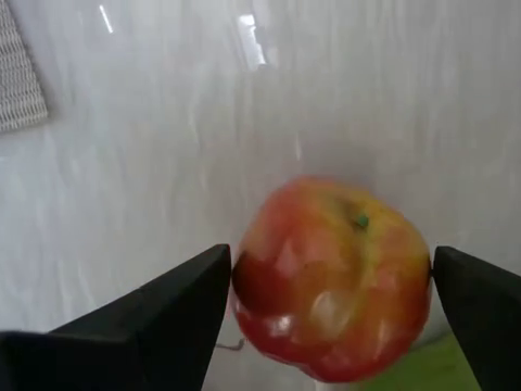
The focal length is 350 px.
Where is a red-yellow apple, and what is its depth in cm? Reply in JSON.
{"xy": [277, 284], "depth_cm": 9.4}
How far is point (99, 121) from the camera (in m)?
0.127
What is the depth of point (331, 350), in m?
0.092
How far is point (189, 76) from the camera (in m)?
0.129
